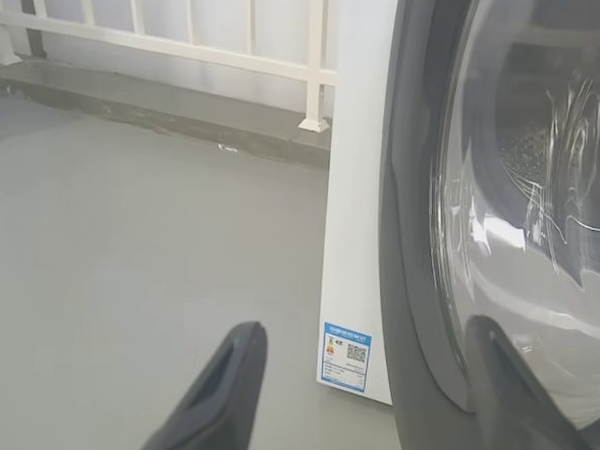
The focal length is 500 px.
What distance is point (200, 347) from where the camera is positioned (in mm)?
757

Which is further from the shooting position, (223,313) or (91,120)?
(91,120)

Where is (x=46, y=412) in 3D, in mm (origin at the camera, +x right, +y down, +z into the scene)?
(-309, 232, 658)

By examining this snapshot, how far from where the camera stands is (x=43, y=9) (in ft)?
4.566

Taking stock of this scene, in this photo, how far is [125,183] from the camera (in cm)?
118.6

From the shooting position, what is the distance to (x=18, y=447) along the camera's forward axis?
61.5cm

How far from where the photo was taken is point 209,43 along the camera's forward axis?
1.319 metres

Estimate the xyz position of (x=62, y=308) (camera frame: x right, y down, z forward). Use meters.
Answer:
(-0.357, 0.130, 0.821)

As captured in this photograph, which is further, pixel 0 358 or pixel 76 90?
pixel 76 90

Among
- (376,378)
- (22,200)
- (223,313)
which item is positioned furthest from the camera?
(22,200)

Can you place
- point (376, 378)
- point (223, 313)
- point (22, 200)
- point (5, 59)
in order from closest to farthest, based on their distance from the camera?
1. point (376, 378)
2. point (223, 313)
3. point (22, 200)
4. point (5, 59)

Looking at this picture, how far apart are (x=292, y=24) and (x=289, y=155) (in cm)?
30.1

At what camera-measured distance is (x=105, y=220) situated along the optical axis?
1042 mm

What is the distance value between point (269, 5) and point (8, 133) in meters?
0.733

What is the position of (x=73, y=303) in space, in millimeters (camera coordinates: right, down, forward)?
(-344, 124, 830)

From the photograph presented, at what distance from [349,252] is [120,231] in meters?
0.600

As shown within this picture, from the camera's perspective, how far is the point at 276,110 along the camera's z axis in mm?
1361

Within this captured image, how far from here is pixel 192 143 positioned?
1390 mm

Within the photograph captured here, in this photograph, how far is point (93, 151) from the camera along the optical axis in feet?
4.304

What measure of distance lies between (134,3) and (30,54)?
0.371 m

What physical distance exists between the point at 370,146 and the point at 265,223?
23.72 inches

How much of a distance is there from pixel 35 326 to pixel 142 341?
0.517 ft
